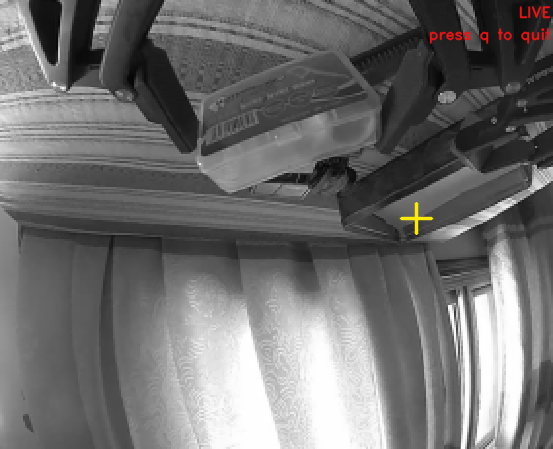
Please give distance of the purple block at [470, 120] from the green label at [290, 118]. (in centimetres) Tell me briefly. roughly 15.1 cm
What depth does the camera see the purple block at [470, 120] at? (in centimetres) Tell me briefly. Maybe 14.0 cm.
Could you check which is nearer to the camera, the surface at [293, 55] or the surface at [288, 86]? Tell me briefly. Looks like the surface at [288, 86].
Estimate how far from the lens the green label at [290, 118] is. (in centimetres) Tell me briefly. 9.2 cm.
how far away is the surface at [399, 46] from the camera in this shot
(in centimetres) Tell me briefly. Estimated at 13.8 cm.
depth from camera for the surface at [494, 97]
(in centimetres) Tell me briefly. Maybe 17.6 cm.
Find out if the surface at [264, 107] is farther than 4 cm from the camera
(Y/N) Y.
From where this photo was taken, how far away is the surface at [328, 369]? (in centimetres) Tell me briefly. 48.8 cm from the camera.
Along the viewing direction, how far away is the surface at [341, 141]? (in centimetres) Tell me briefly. About 9.9 cm.
